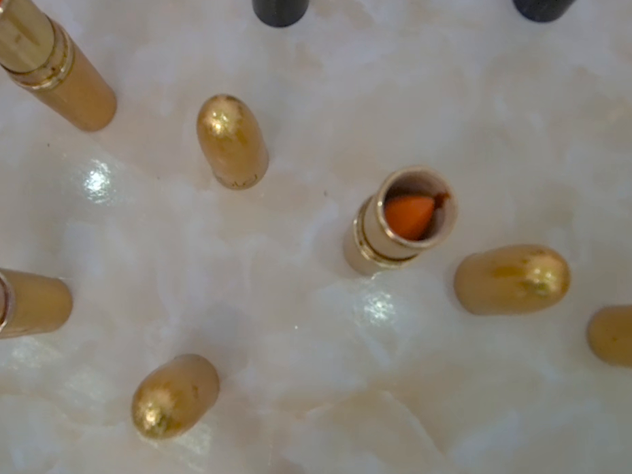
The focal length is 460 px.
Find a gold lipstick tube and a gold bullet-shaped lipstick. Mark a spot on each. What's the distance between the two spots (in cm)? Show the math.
Gold lipstick tube: pixel (33, 47), depth ≈ 11.5 cm
Gold bullet-shaped lipstick: pixel (228, 130), depth ≈ 12.0 cm
Offset across the image ≈ 5.2 cm
Depth offset = 12.0 - 11.5 = 0.5 cm
Distance = √(offset across the image² + depth offset²) = √(5.2² + 0.5²) = 5.2 cm
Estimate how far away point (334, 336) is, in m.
0.149
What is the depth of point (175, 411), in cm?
11.6
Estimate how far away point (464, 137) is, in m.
0.153
